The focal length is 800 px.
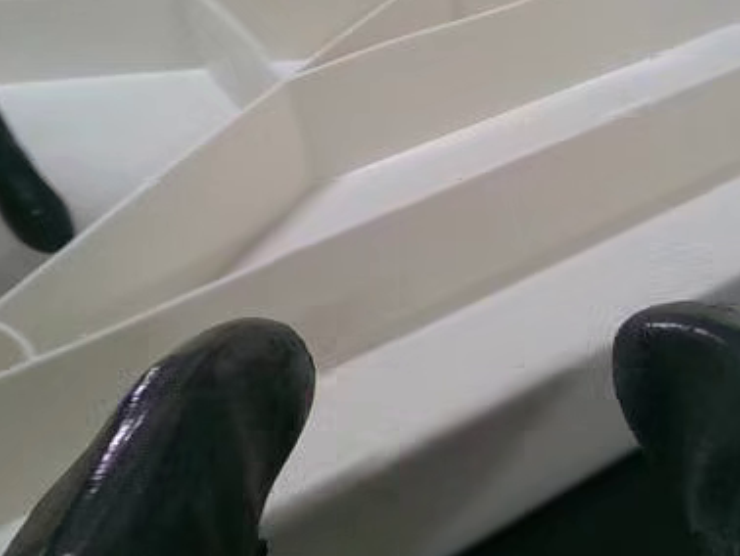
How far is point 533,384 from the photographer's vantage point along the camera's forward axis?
5.19 inches

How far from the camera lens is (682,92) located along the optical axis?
0.529 ft

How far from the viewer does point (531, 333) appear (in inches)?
5.43

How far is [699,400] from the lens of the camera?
8.1 centimetres

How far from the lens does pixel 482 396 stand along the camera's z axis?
0.129 metres

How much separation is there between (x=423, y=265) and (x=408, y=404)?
2.9 cm

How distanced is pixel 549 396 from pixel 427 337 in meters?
0.023

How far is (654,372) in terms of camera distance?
0.089 m

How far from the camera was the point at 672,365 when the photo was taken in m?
0.086

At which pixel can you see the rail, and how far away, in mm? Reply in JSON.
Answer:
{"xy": [596, 296], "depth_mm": 141}

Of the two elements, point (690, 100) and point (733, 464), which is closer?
point (733, 464)

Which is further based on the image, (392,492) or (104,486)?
(392,492)

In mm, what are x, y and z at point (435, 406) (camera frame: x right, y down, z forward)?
(11, 21, 129)

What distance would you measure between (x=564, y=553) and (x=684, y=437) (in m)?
0.082

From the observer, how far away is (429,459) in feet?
0.421

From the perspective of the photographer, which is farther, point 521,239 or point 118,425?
point 521,239

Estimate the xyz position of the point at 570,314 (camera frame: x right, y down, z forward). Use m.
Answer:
(0.036, 0.006, 0.140)

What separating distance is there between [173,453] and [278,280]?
7.1 centimetres
